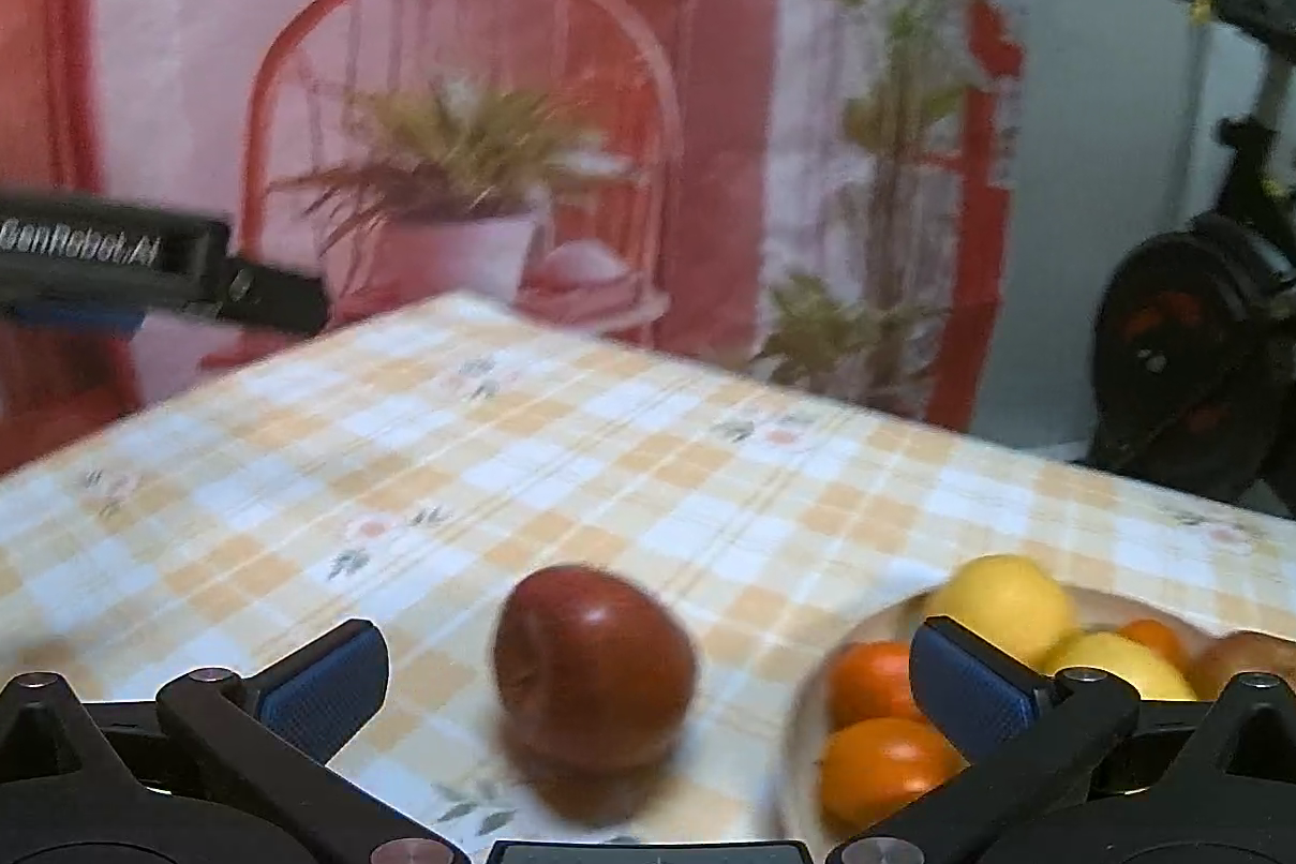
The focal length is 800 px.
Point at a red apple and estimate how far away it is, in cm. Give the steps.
Pixel: (593, 661)
Endpoints: (495, 639), (688, 706)
Size in the image = √((688 − 495)² + (706 − 639)²) = 204 px
True size ≈ 5.9 cm
Depth = focal length × true size ÷ size in the image = 800 × 5.9 ÷ 204 = 23.1 cm
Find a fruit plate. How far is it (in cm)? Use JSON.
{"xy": [1123, 608], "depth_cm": 26.3}
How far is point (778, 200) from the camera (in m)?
0.82
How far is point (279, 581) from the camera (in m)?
0.31
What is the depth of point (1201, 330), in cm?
106.3
